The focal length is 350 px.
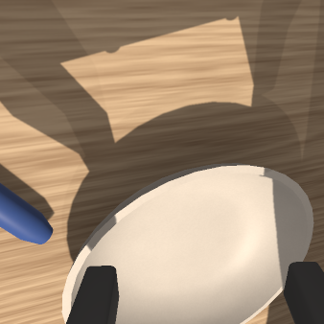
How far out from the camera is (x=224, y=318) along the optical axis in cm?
17.2

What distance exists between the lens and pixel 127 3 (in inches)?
3.93

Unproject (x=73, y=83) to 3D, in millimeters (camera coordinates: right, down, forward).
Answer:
(-27, -23, 107)

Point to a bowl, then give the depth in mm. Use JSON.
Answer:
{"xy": [196, 255], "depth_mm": 162}

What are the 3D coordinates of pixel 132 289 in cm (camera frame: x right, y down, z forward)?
(-1.3, 5.8, 15.8)

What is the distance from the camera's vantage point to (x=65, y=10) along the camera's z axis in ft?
0.314

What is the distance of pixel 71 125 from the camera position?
113mm

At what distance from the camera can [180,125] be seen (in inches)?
4.99

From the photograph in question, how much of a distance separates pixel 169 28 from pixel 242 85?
36mm

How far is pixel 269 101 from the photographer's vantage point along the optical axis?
13.5cm

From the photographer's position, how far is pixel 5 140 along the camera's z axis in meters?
0.109

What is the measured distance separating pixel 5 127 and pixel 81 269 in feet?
0.183

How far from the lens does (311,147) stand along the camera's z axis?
15.6 cm

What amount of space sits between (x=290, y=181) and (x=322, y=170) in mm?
50
